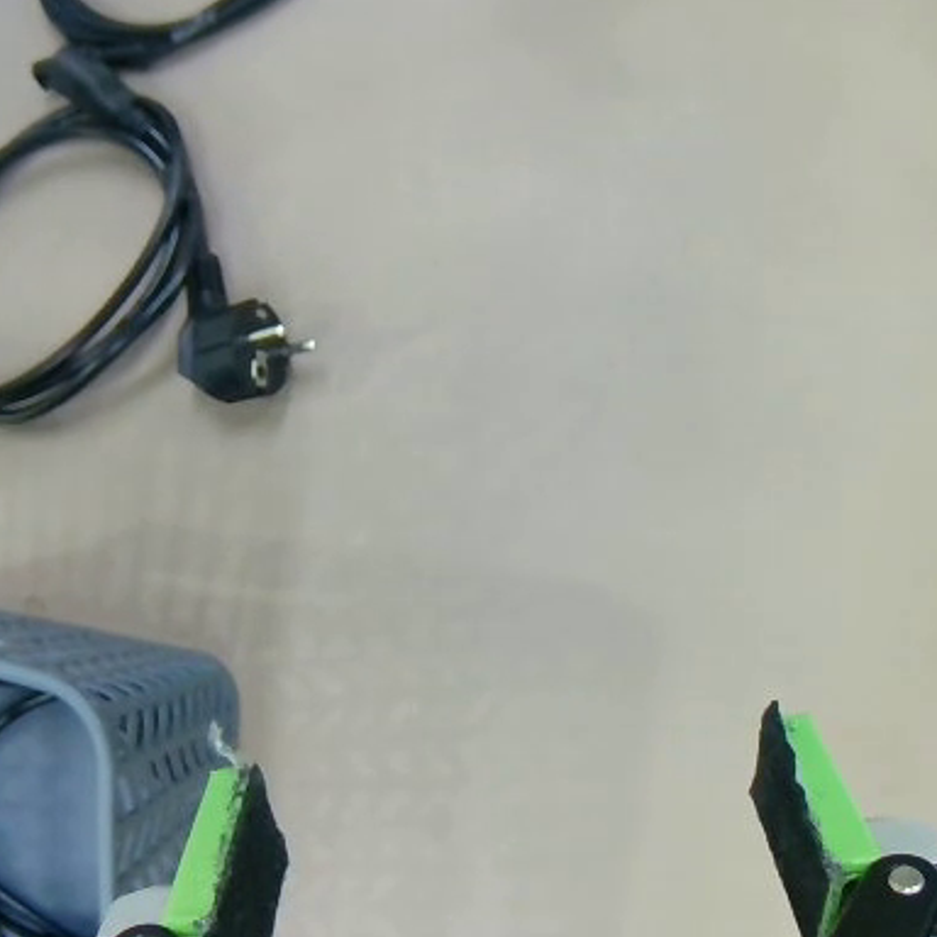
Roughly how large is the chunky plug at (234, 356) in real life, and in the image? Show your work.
True size ≈ 3.8 cm
Opposite edges: (207, 391), (271, 310)
Size in the image = sqrt((271 - 207)^2 + (391 - 310)^2) = 103 px
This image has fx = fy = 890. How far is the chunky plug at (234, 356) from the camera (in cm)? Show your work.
Depth = focal length * true size / size in the image = 890 * 3.8 / 103 = 32.8 cm
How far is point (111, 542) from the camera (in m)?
0.34
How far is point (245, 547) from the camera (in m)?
0.34
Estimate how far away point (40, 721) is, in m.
0.34
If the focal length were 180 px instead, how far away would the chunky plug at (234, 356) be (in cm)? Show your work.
Depth = focal length * true size / size in the image = 180 * 3.8 / 103 = 6.6 cm
